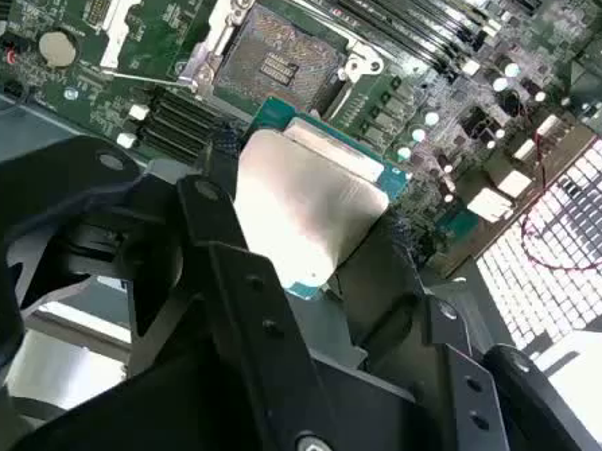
Given 57cm, is pixel (504,104) nearer the camera than that?
1. Yes
2. No
Answer: 1. Yes
Along the viewing direction, how far away is pixel (302,186)?
1. 59.4cm
2. 14.3cm
3. 29.2cm
Answer: 2. 14.3cm
Identify whichever of pixel (408,330) and pixel (208,6) lies farther from the camera.
1. pixel (408,330)
2. pixel (208,6)
Answer: 2. pixel (208,6)
how far is it pixel (208,6) to pixel (302,186)
1. 8.8cm
2. 18.4cm
Answer: 2. 18.4cm
